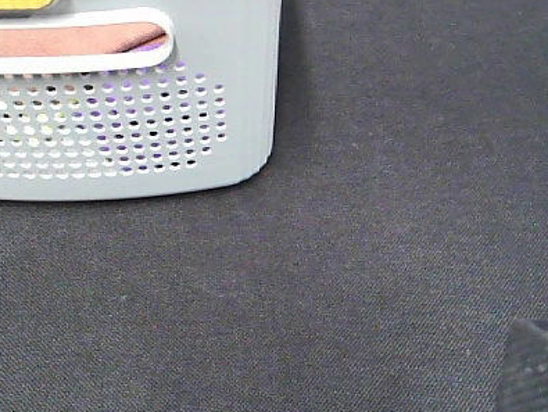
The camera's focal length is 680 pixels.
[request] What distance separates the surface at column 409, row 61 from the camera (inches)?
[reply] ~20.8 in
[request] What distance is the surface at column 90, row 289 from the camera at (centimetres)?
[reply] ~40.2 cm
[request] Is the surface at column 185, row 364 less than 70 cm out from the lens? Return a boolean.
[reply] true
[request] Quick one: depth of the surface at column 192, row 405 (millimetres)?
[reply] ~359 mm
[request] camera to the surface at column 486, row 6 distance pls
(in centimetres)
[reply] ~56.8 cm
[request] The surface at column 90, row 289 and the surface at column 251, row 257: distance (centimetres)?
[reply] ~9.8 cm
